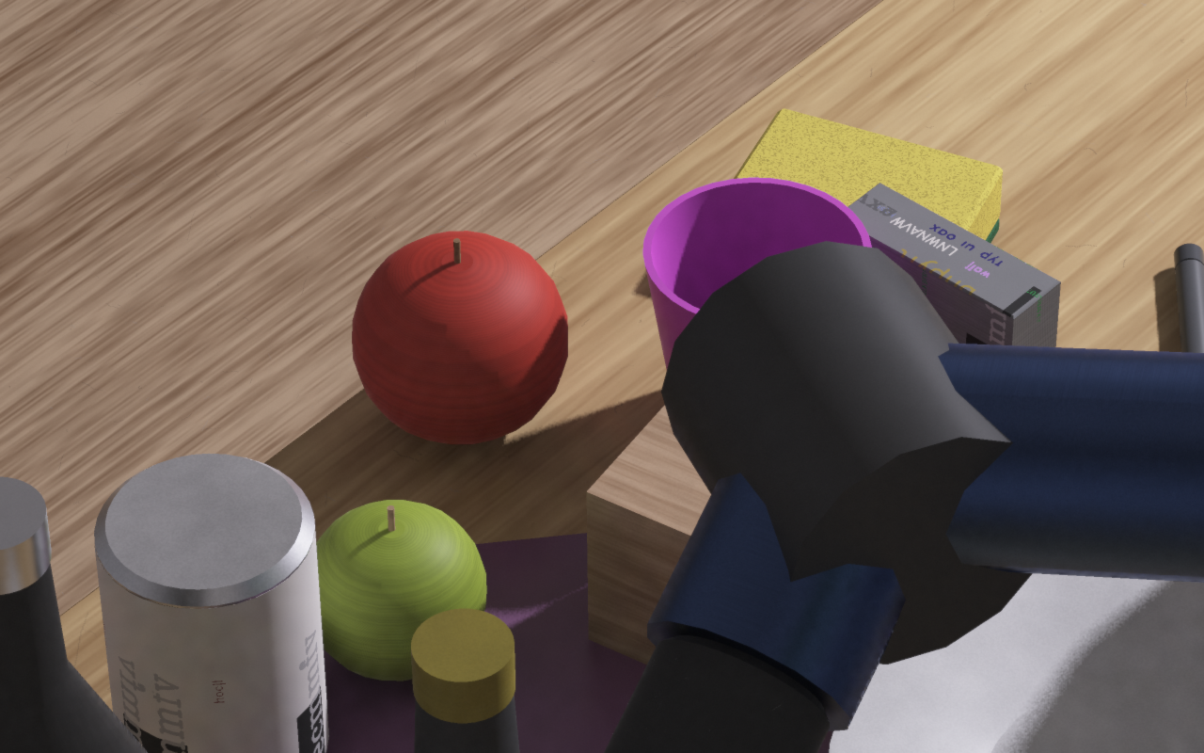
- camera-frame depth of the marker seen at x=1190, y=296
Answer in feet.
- 6.0 ft
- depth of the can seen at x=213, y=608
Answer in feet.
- 5.1 ft
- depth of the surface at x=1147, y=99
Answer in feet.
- 6.3 ft
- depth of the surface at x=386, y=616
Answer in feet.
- 5.4 ft
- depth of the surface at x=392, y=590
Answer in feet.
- 5.4 ft
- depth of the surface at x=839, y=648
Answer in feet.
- 4.1 ft
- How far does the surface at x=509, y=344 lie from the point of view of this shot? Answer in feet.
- 5.7 ft
